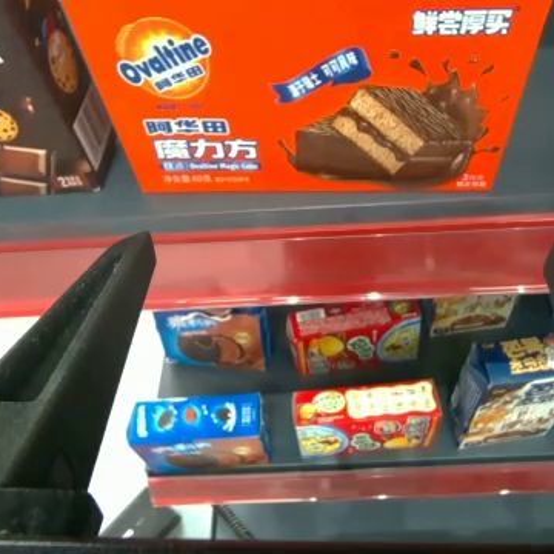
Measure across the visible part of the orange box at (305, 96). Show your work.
Actual span ≈ 16.2 cm
Opposite edges: (103, 96), (519, 96)
Span in the image = 519 - 103 = 416 px
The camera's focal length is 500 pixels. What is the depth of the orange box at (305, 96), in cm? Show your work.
Depth = focal length * actual span / span in the image = 500 * 16.2 / 416 = 19.5 cm
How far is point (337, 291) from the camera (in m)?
0.239
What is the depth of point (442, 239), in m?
0.223
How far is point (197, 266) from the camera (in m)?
0.233
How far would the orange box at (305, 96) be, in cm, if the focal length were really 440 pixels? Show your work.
Depth = focal length * actual span / span in the image = 440 * 16.2 / 416 = 17.1 cm
